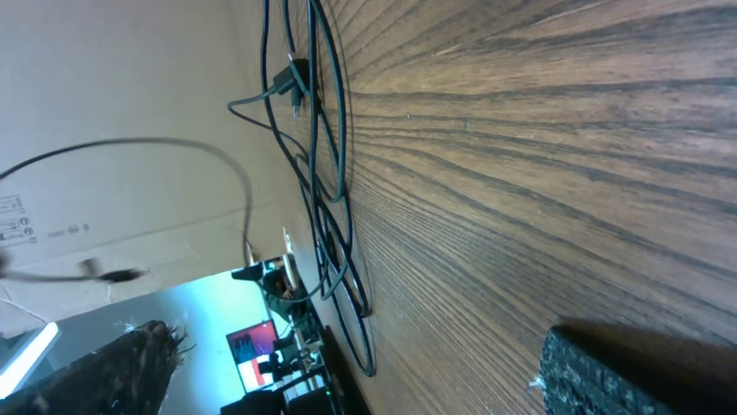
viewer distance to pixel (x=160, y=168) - 0.937m
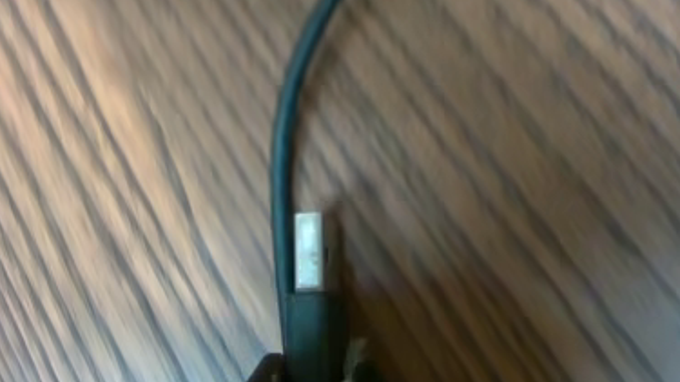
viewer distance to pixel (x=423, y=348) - 0.100m
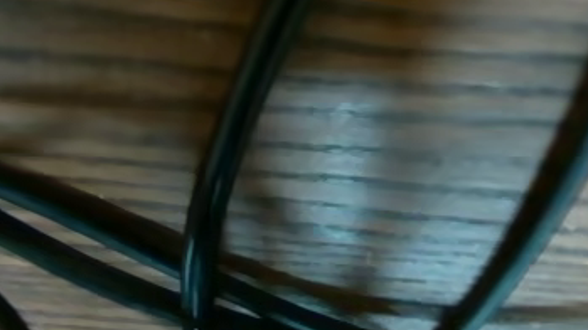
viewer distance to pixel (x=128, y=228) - 0.088m
